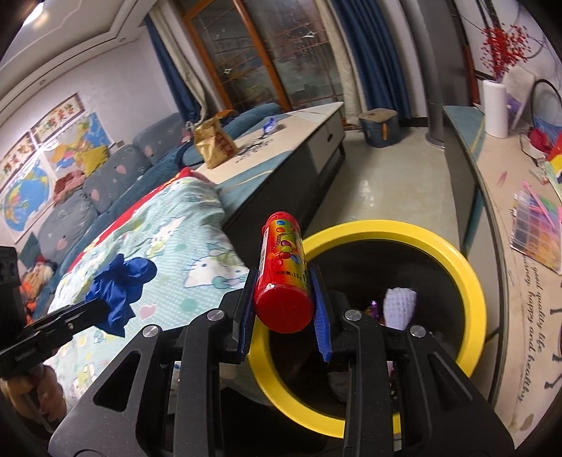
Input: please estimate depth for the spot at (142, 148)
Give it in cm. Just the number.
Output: 233.3
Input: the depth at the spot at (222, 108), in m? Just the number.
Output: 2.492
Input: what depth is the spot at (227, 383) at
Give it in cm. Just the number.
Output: 19.1
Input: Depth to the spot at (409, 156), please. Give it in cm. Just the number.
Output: 124.1
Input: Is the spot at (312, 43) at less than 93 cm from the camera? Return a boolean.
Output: False
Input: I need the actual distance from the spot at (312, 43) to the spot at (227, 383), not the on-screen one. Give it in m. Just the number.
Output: 2.468
